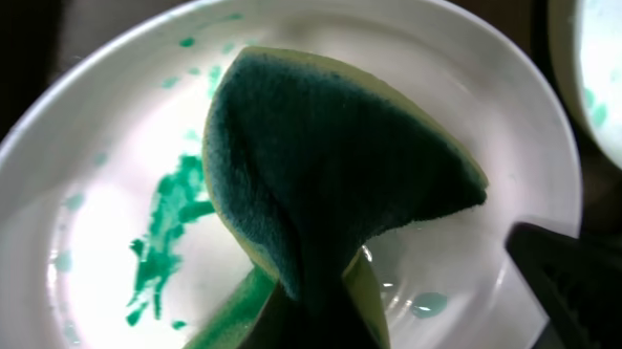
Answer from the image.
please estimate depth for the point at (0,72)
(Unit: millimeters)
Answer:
80 millimeters
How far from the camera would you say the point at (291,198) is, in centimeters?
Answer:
8.6 centimeters
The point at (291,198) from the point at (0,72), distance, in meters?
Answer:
0.075 meters
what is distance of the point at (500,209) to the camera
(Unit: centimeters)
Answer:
13.0 centimeters
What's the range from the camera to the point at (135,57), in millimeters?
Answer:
85 millimeters
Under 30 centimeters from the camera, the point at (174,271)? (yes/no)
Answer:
Yes
